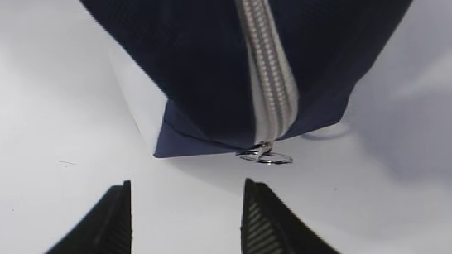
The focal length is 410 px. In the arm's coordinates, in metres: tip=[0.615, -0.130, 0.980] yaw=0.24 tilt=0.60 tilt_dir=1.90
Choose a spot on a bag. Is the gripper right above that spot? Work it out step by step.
Bag: pixel (253, 23)
Where the gripper would land: (194, 200)
Gap right in the picture ~ 0.021 m
Gap up in the picture ~ 0.055 m
Picture right, in the arm's axes = (cos(yaw), sin(yaw)) = (cos(0.24), sin(0.24)) = (0.971, 0.238)
Picture up, in the arm's axes = (-sin(yaw), cos(yaw)) = (-0.238, 0.971)
Move = gap right * picture right + gap up * picture up = 0.021 * (0.971, 0.238) + 0.055 * (-0.238, 0.971) = (0.007, 0.058) m
Target = tip + move = (0.615, -0.130) + (0.007, 0.058) = (0.622, -0.072) m
Length of the move = sqrt(0.007**2 + 0.058**2) = 0.058 m
Lined up (within 0.02 m)? 0.058 >= 0.02, so no
